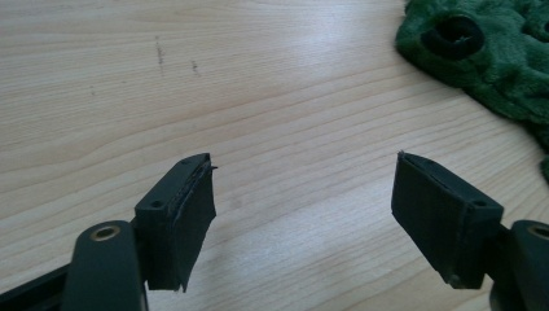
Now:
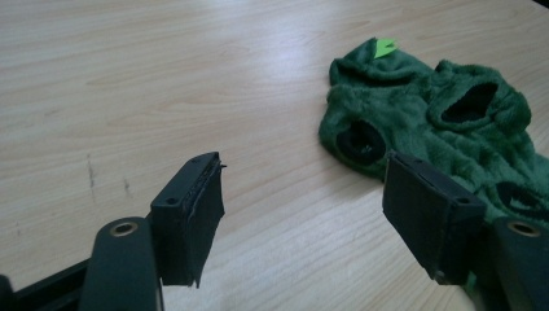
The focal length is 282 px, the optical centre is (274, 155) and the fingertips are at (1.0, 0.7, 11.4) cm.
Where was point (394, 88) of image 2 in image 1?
[485, 1]
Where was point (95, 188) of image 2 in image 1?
[163, 65]
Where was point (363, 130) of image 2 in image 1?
[455, 25]
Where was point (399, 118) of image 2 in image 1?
[494, 23]
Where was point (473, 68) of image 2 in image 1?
out of view
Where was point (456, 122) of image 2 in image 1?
out of view
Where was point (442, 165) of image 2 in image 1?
[544, 72]
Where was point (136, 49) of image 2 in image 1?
out of view
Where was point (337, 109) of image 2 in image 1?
[419, 15]
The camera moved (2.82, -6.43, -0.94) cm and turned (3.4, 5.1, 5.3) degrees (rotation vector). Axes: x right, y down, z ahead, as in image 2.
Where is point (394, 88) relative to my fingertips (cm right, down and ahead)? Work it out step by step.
Match in image 1: (485, 1)
Lens distortion: small
Without the rotation = (485, 1) rotated by (-3.4, -5.1, -5.3) degrees = (430, 14)
Parallax in y = 14 - 88 = -74 px
Pixels from centre = 14 - 155 = -141 px
Depth = (focal length * move down - pixels from centre * move ahead) / parallax = (282 * (-6.43) - (-141) * (-0.94)) / (-74) = (-1813.26 - 132.54) / (-74) = -1945.8 / (-74) = 26.3 cm
Right of the camera = (x - centre x) * depth / focal length = (394 - 274) * 26.3 / 282 = 11.2 cm
Down from the camera = (y - centre y) * depth / focal length = (88 - 155) * 26.3 / 282 = -6.2 cm
From the fingertips = (right, down, depth) - fingertips = (11.2, -6.2, 26.3) - (1.0, 0.7, 11.4) = (10.2, -6.9, 14.9) cm
If I closed now, would that point be between the fingertips? no
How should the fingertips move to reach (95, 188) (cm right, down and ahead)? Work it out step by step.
Match in image 1: (163, 65)
Lens distortion: small
Without the rotation = (163, 65) rotated by (-3.4, -5.1, -5.3) degrees = (128, 92)
Parallax in y = 92 - 188 = -96 px
Pixels from centre = 92 - 155 = -63 px
Depth = (focal length * move down - pixels from centre * move ahead) / parallax = (282 * (-6.43) - (-63) * (-0.94)) / (-96) = (-1813.26 - 59.22) / (-96) = -1872.48 / (-96) = 19.5 cm
Right of the camera = (x - centre x) * depth / focal length = (95 - 274) * 19.5 / 282 = -12.4 cm
Down from the camera = (y - centre y) * depth / focal length = (188 - 155) * 19.5 / 282 = 2.3 cm
From the fingertips = (right, down, depth) - fingertips = (-12.4, 2.3, 19.5) - (1.0, 0.7, 11.4) = (-13.4, 1.6, 8.1) cm
If I closed now, would that point be between the fingertips? no
